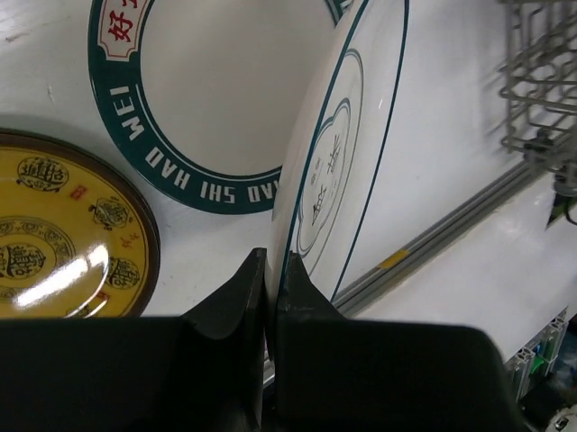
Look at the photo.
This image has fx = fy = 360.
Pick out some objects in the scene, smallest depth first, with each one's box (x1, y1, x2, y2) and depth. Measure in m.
1. yellow plate: [0, 132, 160, 318], 0.206 m
2. metal wire rack: [499, 0, 577, 196], 0.373 m

